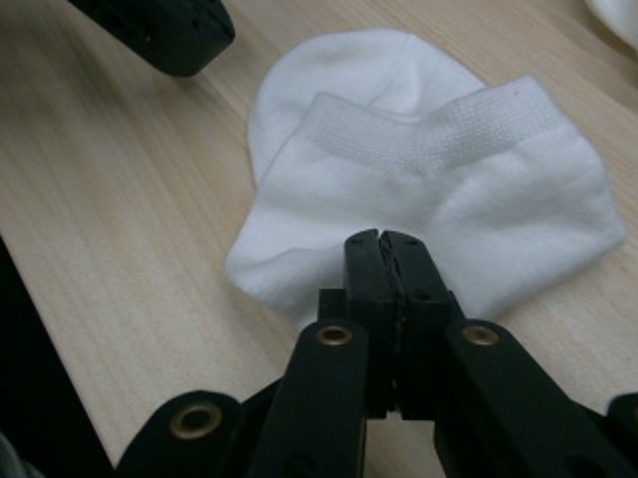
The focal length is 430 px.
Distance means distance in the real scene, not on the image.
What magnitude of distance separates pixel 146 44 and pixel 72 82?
0.054 m

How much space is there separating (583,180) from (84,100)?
0.159m

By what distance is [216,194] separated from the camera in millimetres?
133

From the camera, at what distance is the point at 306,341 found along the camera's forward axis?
0.223 ft

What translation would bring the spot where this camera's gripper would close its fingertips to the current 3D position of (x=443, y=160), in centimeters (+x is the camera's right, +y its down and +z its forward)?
(1.8, -2.7, 0.1)

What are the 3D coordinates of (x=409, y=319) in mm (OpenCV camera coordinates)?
(15, 13, 70)

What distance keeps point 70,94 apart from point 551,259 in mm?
163

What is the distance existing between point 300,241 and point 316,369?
4.2 cm

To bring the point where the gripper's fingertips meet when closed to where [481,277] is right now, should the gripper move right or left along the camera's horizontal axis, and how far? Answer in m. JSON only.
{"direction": "right", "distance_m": 0.021}

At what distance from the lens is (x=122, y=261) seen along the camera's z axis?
12.7 cm

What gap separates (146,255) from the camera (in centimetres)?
12.7

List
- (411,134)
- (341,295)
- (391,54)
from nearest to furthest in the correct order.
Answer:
(341,295) < (411,134) < (391,54)

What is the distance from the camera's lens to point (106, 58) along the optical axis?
16.0 centimetres

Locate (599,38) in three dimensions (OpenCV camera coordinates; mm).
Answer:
(98, -70, 145)

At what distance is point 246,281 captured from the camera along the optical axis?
99mm

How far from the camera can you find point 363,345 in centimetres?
6.5

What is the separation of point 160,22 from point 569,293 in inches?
5.10

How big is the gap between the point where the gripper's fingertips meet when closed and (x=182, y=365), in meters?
0.056

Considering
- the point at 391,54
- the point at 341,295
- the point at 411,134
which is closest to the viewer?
the point at 341,295

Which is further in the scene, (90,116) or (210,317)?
(90,116)

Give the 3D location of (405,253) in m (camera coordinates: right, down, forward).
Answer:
(0.017, 0.003, 0.086)

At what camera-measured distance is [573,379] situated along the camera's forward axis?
0.336 feet

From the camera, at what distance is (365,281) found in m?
0.079

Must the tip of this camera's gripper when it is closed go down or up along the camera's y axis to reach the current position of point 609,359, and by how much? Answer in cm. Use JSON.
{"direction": "down", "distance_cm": 2.4}

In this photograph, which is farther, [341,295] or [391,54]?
[391,54]

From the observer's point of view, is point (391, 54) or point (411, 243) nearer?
point (411, 243)

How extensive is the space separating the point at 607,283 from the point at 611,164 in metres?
0.039
